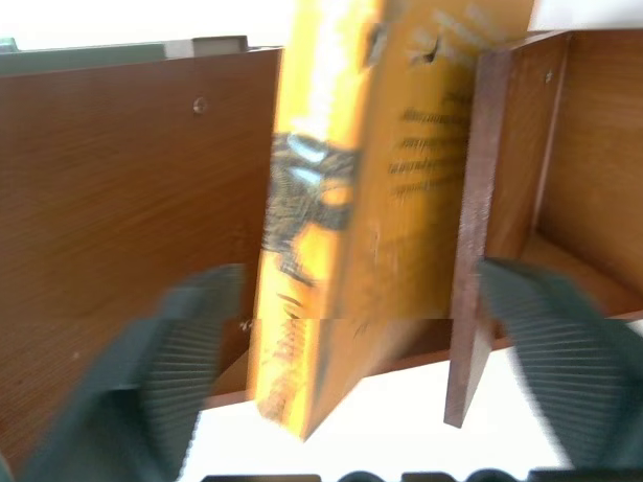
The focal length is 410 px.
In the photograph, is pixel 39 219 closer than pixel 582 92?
Yes

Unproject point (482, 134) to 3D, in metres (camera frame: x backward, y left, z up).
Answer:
(-0.126, -0.049, 0.033)

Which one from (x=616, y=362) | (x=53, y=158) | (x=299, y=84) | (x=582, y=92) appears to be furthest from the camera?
(x=582, y=92)

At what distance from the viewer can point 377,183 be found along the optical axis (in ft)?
0.342

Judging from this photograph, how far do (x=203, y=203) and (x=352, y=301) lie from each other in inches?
4.94

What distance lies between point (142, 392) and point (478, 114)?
0.379 feet

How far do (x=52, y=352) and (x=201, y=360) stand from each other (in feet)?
0.368

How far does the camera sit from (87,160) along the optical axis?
156 mm

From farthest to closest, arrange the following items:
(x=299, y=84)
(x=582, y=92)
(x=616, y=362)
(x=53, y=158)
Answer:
(x=582, y=92) → (x=53, y=158) → (x=299, y=84) → (x=616, y=362)

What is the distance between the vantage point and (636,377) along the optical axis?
0.205ft

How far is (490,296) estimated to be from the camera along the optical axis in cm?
10.8

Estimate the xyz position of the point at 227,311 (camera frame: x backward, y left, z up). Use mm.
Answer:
(-110, 25, -19)

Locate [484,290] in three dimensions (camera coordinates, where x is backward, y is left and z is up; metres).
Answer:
(-0.111, -0.044, -0.013)

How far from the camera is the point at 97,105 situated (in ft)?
0.508

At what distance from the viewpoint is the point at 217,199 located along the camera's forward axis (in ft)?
0.715

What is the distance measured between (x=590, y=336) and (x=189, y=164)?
0.574 ft

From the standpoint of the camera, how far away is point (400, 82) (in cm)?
10.1

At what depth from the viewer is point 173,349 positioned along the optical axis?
0.075 metres

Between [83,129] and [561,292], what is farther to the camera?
[83,129]

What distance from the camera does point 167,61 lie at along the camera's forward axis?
0.575 feet

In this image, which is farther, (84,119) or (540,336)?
(84,119)

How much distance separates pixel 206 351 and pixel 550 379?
2.86 inches

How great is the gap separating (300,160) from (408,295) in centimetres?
7.3
